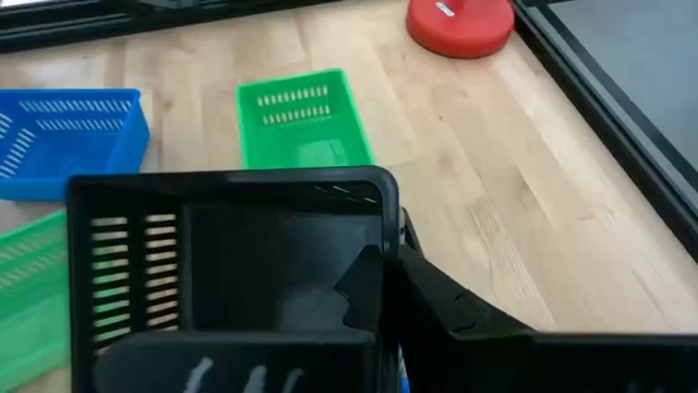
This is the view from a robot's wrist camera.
Q1. Tell me the distance from the viewpoint to pixel <27, 361>. I need it in inches.
A1. approx. 9.2 inches

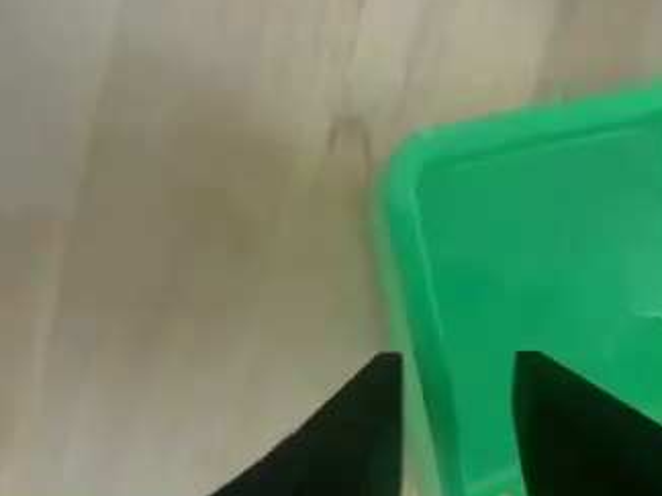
Q2. Tell me the distance from the viewpoint to pixel <9, 37>. I need it in inches.
A2. approx. 4.9 inches

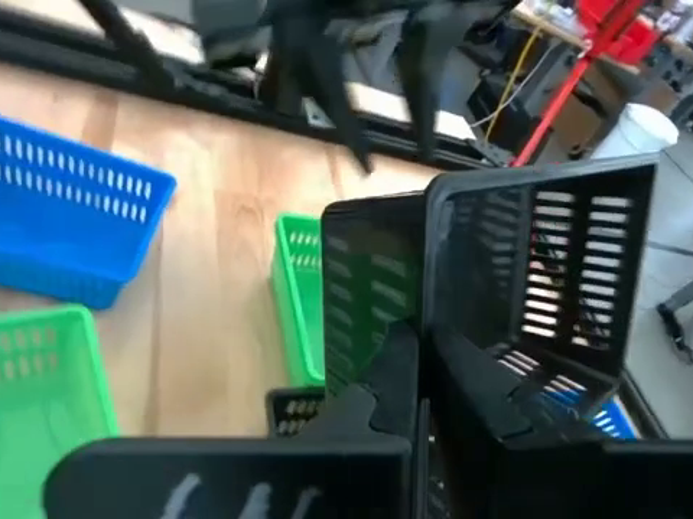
Q3. Tell me the distance from the viewpoint to pixel <412, 316>. I need it in inches.
A3. approx. 4.2 inches

